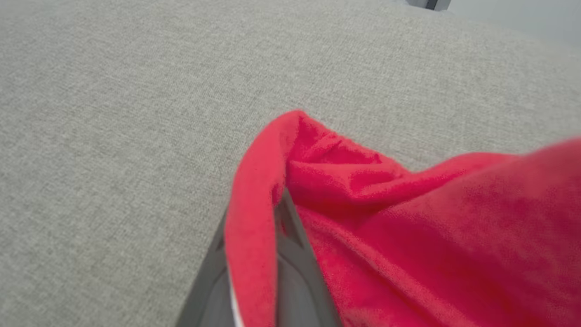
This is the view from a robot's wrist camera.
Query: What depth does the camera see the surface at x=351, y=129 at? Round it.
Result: 15 centimeters
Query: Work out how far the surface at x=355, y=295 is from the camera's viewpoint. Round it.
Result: 10 centimeters
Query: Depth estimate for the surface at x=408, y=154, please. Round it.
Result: 15 centimeters
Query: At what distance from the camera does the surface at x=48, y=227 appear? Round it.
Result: 11 centimeters
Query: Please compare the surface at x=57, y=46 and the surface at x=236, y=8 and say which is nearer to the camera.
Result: the surface at x=57, y=46
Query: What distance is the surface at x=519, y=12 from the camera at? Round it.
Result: 52 centimeters
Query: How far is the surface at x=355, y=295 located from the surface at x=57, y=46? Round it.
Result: 20 centimeters
